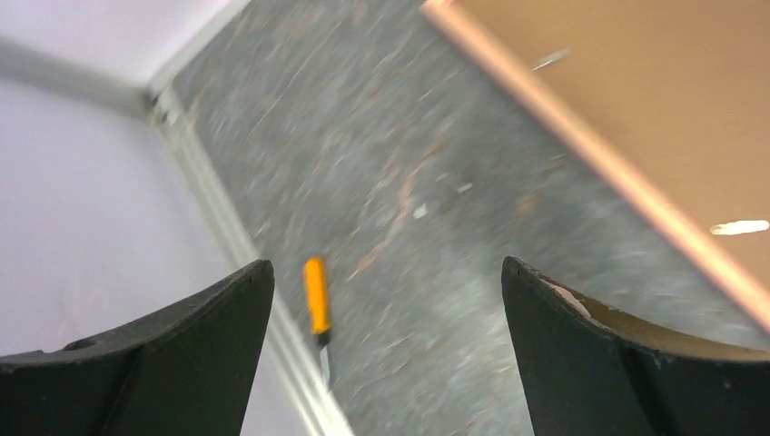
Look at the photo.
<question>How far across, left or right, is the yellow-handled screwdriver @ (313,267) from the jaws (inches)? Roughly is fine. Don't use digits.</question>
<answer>three inches to the left</answer>
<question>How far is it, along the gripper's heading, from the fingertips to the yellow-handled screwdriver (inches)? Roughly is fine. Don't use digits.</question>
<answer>six inches</answer>
